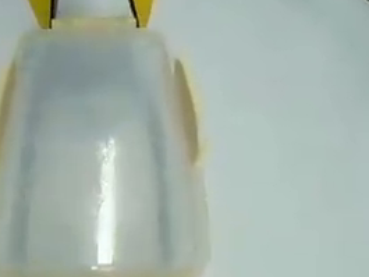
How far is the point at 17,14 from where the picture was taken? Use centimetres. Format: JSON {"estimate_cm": 29.3}
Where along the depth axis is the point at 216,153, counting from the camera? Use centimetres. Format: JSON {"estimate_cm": 24.9}
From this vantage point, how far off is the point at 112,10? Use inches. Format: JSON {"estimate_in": 12.9}
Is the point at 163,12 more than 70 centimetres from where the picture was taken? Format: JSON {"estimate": false}
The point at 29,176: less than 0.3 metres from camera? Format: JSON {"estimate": true}
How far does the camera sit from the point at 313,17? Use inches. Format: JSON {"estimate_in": 18.6}
